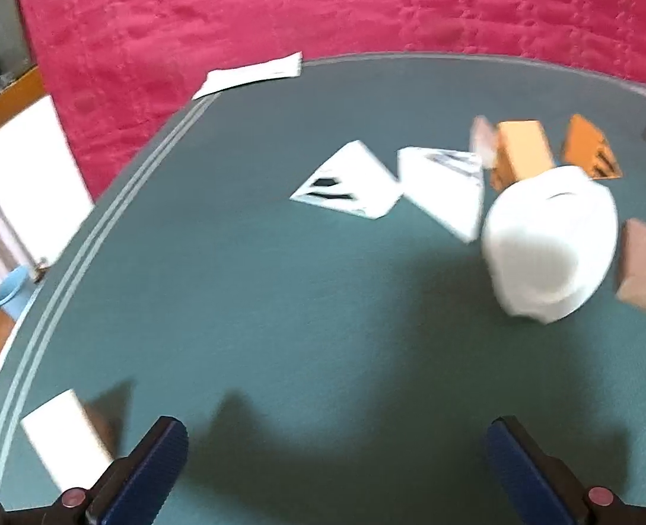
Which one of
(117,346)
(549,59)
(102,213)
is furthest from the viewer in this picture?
(549,59)

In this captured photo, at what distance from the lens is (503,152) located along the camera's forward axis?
19.0cm

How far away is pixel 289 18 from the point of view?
48.5cm

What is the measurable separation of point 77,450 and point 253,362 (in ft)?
0.27

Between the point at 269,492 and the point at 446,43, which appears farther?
the point at 446,43

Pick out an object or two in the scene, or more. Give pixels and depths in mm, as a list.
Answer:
- white-faced block (67,439): 101 mm
- paper sheet (251,74): 469 mm
- dish (550,246): 120 mm

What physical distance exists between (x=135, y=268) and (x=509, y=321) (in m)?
0.20

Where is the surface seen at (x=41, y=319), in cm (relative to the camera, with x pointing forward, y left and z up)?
(18.1, 18.2, -2.9)

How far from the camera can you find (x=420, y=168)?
0.19 meters

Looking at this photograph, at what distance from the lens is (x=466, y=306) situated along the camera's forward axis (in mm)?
145

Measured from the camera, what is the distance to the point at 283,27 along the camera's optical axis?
1.627 feet

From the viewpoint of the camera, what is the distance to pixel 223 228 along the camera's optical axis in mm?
210

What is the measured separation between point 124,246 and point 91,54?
1.934 ft

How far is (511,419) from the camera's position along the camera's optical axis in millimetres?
91

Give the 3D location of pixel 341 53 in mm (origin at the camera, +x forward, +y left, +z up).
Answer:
(516, -26, 338)

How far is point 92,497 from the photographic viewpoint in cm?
5.7

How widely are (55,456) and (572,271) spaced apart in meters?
0.22

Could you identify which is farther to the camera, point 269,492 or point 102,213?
point 102,213
